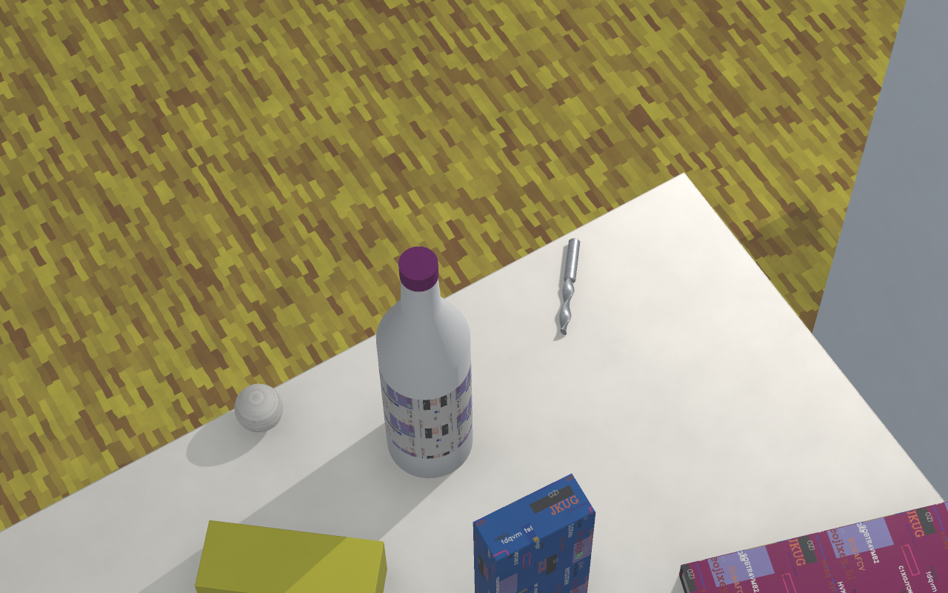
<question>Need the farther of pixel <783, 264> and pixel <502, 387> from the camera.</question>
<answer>Pixel <783, 264>.</answer>
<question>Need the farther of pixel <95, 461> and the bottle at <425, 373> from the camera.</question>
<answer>Pixel <95, 461>.</answer>
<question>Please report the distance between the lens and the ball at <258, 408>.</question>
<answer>Approximately 1.72 m.</answer>
